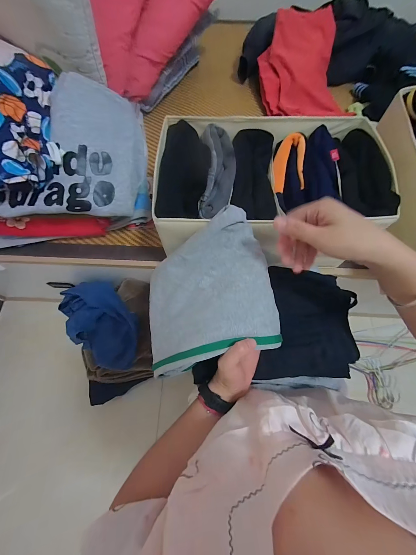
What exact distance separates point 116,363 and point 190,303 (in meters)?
0.349

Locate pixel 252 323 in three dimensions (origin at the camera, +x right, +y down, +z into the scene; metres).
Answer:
(0.060, 0.062, 0.308)

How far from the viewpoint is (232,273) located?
0.342 meters

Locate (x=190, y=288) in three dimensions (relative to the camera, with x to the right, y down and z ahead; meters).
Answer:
(-0.028, 0.017, 0.365)

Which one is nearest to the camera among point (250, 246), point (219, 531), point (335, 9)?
point (219, 531)

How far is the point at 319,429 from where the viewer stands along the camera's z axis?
0.237m

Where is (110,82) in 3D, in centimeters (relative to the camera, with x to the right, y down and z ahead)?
(-24.8, -49.8, 58.3)

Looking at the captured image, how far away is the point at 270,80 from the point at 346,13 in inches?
11.45

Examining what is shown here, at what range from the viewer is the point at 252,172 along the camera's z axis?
1.465 ft

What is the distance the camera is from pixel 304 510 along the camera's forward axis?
17.6cm

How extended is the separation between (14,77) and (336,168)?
620 millimetres

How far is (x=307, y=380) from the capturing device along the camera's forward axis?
0.388 m

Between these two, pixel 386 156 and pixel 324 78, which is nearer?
pixel 386 156

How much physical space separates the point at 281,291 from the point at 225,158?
28.1cm

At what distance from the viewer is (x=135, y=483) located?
0.290 m

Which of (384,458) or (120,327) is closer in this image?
(384,458)

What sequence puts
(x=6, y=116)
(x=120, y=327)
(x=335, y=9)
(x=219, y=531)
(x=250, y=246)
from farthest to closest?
(x=335, y=9) → (x=120, y=327) → (x=6, y=116) → (x=250, y=246) → (x=219, y=531)

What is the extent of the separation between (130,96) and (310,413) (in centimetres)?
83.0

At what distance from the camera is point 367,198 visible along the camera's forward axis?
0.406 m

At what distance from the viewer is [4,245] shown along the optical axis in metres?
0.533

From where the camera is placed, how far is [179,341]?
331mm

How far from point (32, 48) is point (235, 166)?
558 mm
